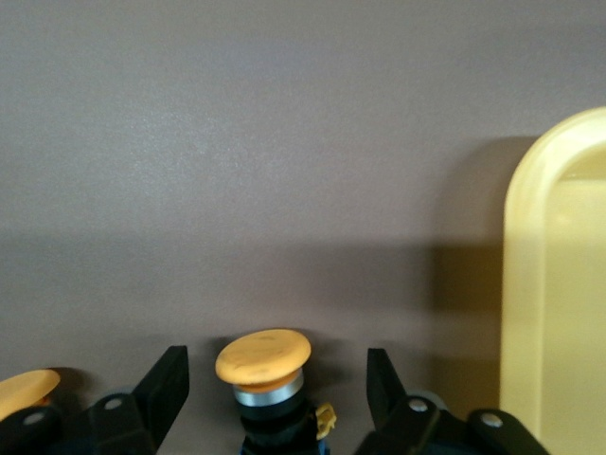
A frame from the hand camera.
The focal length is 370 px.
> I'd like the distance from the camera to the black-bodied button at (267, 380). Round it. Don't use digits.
Fourteen centimetres
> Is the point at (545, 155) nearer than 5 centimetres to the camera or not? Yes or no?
No
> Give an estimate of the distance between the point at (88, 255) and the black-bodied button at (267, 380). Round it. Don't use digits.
Ten centimetres
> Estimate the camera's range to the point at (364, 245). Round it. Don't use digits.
Sixteen centimetres
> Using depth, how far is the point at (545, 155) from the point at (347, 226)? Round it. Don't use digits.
Eight centimetres
